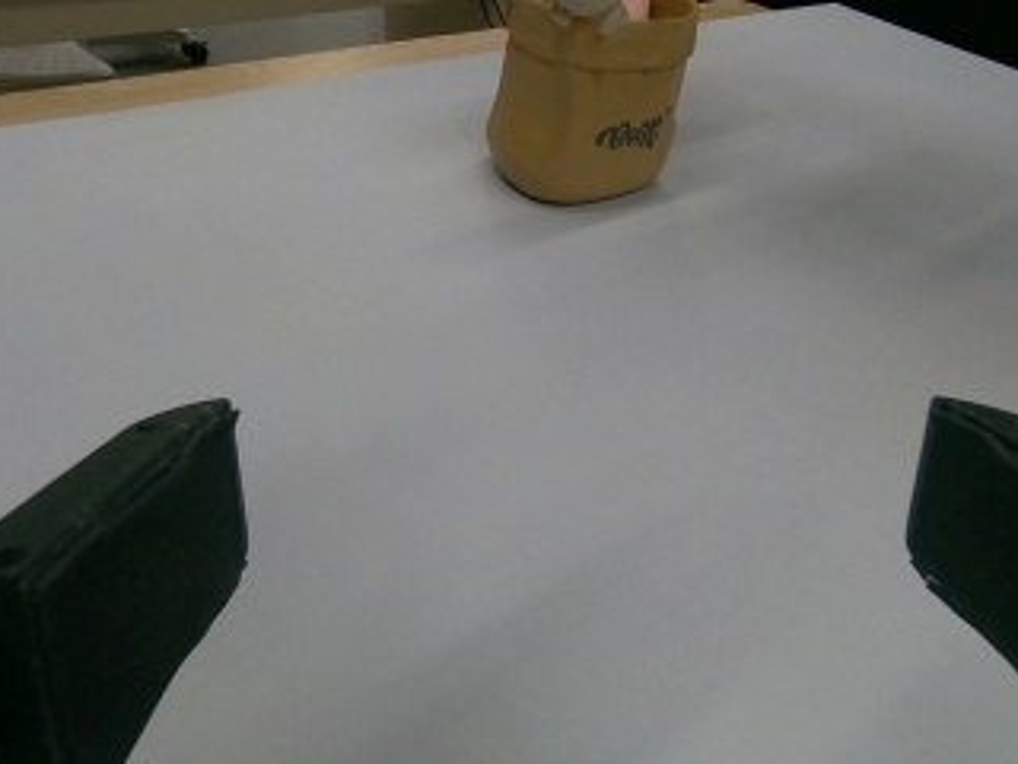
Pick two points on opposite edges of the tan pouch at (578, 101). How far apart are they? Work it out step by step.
Physical size ≈ 7.8 cm
Edge pixels: (494, 101), (676, 101)
Apparent size = 676 - 494 = 182 px
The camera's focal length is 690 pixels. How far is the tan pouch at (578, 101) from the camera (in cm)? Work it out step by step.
Depth = focal length * physical size / apparent size = 690 * 7.8 / 182 = 29.6 cm
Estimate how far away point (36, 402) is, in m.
0.200
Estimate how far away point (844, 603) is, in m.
0.175
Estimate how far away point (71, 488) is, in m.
0.066
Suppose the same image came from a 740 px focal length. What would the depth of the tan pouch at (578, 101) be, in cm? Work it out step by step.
Depth = focal length * physical size / apparent size = 740 * 7.8 / 182 = 31.7 cm
